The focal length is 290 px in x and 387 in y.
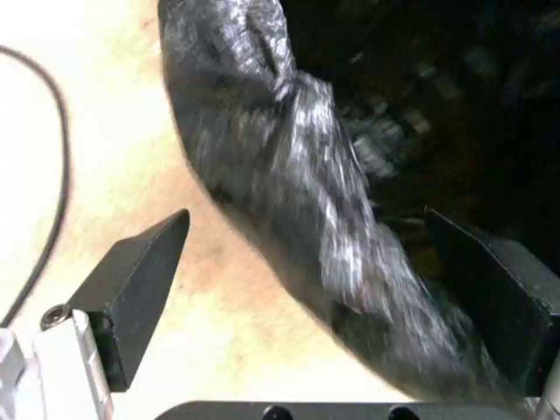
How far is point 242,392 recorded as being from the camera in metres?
0.31

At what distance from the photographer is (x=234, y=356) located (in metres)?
0.32

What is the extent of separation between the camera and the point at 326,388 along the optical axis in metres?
0.31

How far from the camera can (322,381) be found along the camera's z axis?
0.31 metres

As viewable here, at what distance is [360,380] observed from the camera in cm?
31.2

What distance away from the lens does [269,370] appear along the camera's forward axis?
1.023 feet
